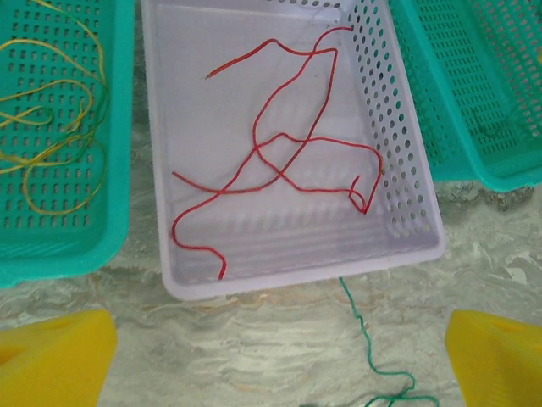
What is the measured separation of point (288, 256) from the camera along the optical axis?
1.151 ft

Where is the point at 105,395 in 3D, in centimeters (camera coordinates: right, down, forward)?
(-14.6, 16.5, 28.4)

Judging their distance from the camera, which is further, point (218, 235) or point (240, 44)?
point (240, 44)

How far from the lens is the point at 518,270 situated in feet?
1.410

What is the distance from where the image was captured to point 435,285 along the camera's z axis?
392mm

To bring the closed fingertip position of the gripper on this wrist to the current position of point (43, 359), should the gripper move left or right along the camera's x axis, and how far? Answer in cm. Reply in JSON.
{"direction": "left", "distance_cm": 4.9}

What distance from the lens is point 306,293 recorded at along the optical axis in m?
0.349

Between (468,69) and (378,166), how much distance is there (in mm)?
239

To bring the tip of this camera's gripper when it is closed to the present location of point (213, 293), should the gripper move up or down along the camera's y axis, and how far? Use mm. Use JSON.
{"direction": "down", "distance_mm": 32}

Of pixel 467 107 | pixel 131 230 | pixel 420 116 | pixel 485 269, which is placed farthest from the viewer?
pixel 467 107

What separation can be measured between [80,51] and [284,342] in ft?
1.187

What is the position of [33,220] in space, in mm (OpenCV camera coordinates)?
(-218, 14, 297)

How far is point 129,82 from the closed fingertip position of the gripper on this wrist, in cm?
22.1

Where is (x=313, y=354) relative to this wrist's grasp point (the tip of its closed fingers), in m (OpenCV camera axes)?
(0.038, 0.117, 0.244)

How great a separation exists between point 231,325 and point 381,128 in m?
0.268

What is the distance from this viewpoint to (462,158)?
32.8cm

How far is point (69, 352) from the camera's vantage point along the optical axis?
76 mm

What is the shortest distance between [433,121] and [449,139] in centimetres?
2.8

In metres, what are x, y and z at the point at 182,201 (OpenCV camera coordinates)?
(-0.092, -0.003, 0.331)

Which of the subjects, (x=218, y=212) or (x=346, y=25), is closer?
(x=218, y=212)

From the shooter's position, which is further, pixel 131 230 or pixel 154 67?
pixel 131 230

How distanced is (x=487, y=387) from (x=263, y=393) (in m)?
0.283

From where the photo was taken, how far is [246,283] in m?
0.254

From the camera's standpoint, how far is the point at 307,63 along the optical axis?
0.410 metres

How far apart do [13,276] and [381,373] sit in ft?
1.100

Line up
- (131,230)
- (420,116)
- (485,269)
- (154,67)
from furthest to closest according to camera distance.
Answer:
(485,269), (420,116), (131,230), (154,67)

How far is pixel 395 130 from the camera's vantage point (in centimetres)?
35.7
